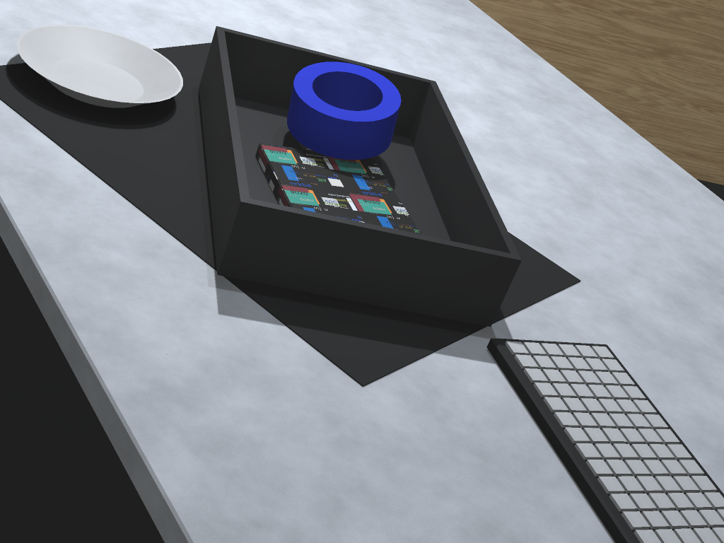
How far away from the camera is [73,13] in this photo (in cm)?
141.2

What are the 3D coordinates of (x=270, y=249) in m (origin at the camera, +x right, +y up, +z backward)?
(-0.078, 0.019, -1.034)

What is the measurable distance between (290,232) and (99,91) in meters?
0.345

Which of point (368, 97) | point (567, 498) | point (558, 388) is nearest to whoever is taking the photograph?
point (567, 498)

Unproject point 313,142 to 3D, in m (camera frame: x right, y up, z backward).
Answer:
(-0.050, 0.134, -1.260)

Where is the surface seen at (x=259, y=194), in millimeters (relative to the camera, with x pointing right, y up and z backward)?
(-100, 75, -1180)

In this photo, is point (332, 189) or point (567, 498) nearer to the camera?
point (567, 498)

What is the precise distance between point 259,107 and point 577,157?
1.447 feet

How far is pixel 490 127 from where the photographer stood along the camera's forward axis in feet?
5.055

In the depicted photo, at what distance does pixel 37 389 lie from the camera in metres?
2.260

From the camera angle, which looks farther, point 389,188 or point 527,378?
point 389,188

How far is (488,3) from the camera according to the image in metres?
3.815

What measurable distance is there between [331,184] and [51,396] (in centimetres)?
122.2

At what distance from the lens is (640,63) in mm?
4047

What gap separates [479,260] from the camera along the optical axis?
107.4 centimetres

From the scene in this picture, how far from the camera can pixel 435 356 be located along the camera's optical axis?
104.6 cm

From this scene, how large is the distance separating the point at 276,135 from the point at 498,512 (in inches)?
21.98

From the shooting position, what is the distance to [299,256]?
104.2 cm

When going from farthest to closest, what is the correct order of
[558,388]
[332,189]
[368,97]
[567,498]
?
[368,97] → [332,189] → [558,388] → [567,498]

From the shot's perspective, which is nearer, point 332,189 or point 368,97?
point 332,189

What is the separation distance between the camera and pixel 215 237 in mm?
1083

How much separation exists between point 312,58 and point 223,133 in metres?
0.238

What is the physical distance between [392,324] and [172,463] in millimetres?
299
